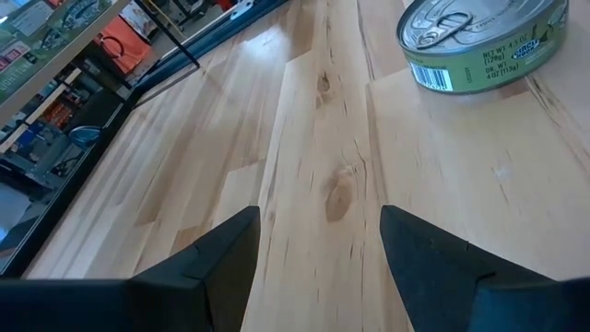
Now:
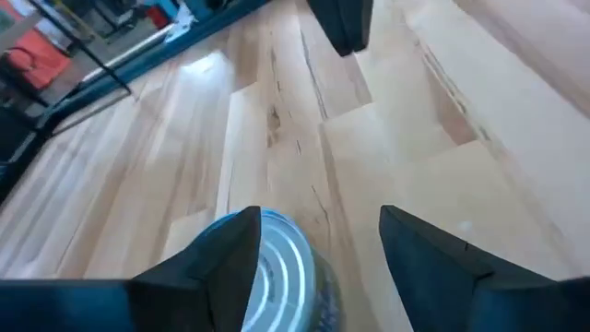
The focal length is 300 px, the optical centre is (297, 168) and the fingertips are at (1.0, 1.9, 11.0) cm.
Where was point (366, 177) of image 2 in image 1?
[406, 130]
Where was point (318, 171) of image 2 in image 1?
[361, 126]
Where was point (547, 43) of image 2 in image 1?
out of view
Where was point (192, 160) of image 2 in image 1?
[248, 122]
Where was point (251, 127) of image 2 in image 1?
[302, 91]
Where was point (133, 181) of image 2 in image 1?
[198, 141]
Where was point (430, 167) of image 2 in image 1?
[473, 119]
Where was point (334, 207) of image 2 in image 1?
[372, 157]
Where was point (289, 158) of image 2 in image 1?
[335, 116]
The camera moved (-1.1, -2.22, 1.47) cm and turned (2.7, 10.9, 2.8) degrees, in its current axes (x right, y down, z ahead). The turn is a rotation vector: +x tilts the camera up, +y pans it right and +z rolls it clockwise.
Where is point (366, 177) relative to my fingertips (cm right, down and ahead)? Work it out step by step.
Match in image 1: (406, 130)
Lens distortion: small
With the camera's turn undone = (406, 130) rotated by (-2.7, -10.9, -2.8) degrees = (343, 142)
Disparity in y = 142 - 177 = -35 px
Pixels from centre = 142 - 168 = -26 px
Depth = (focal length × move down - pixels from centre × move ahead) / disparity = (300 × (-2.22) - (-26) × 1.47) / (-35) = (-666 - (-38.22)) / (-35) = -627.78 / (-35) = 17.9 cm
Right of the camera = (x - centre x) × depth / focal length = (366 - 297) × 17.9 / 300 = 4.1 cm
Down from the camera = (y - centre y) × depth / focal length = (177 - 168) × 17.9 / 300 = 0.5 cm
From the fingertips = (right, down, depth) - fingertips = (4.1, 0.5, 17.9) - (1.0, 1.9, 11.0) = (3.1, -1.4, 6.9) cm
Between the fingers? no
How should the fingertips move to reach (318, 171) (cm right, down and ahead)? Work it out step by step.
Match in image 1: (361, 126)
Lens distortion: small
With the camera's turn undone = (361, 126) rotated by (-2.7, -10.9, -2.8) degrees = (301, 139)
Disparity in y = 139 - 171 = -32 px
Pixels from centre = 139 - 168 = -29 px
Depth = (focal length × move down - pixels from centre × move ahead) / disparity = (300 × (-2.22) - (-29) × 1.47) / (-32) = (-666 - (-42.63)) / (-32) = -623.37 / (-32) = 19.5 cm
Right of the camera = (x - centre x) × depth / focal length = (318 - 297) × 19.5 / 300 = 1.4 cm
Down from the camera = (y - centre y) × depth / focal length = (171 - 168) × 19.5 / 300 = 0.2 cm
From the fingertips = (right, down, depth) - fingertips = (1.4, 0.2, 19.5) - (1.0, 1.9, 11.0) = (0.4, -1.7, 8.5) cm
Between the fingers? no
